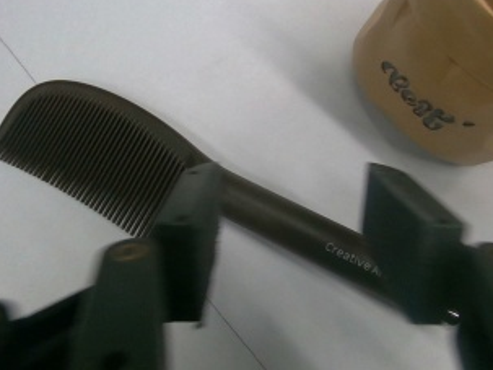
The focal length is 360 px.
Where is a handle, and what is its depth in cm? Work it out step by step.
Pixel: (327, 243)
Endpoints: (298, 254), (319, 215)
Span in the image = √((319 - 298)² + (254 - 215)²) = 44 px
Actual span ≈ 1.8 cm
Depth = focal length × actual span / span in the image = 360 × 1.8 / 44 = 14.7 cm
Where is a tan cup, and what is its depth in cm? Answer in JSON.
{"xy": [479, 51], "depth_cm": 9.6}
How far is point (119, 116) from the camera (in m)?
0.164
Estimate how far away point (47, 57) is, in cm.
18.4
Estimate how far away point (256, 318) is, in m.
0.147
